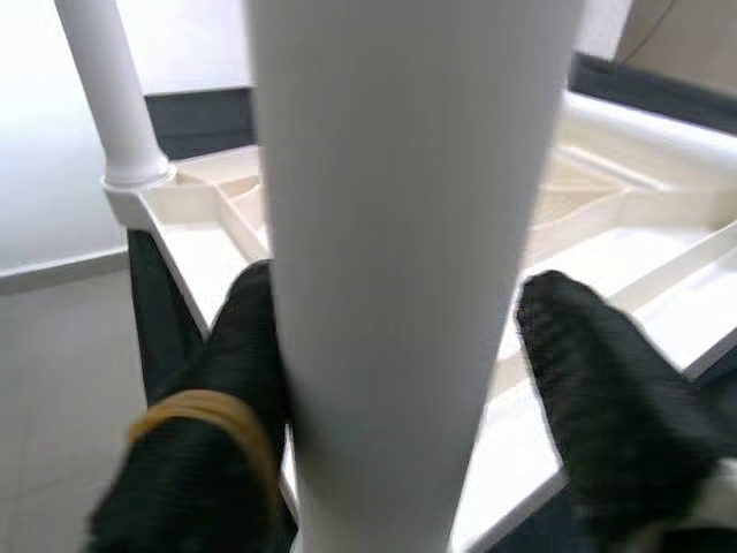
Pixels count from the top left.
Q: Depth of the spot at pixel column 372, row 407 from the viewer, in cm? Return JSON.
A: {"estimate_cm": 6.4}
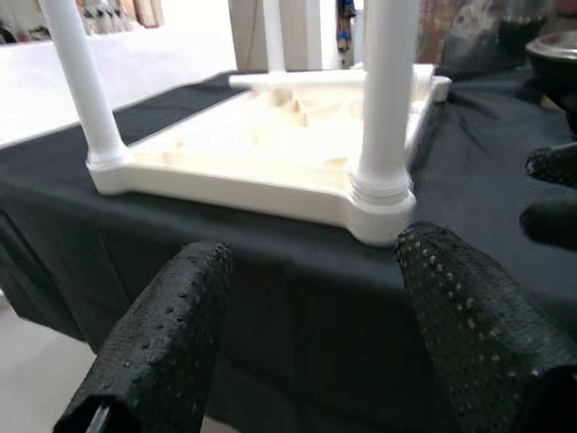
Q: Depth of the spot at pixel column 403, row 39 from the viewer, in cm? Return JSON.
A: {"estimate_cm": 25.3}
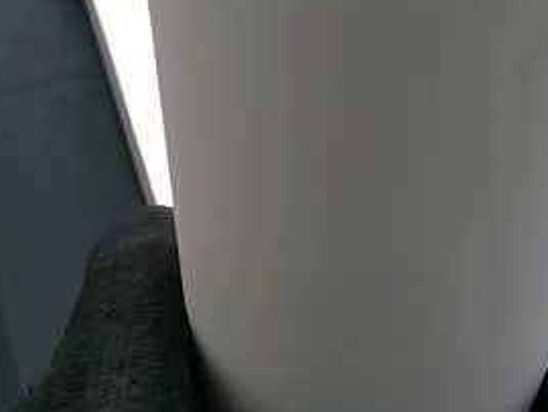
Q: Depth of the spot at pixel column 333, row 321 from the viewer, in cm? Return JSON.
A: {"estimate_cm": 6.1}
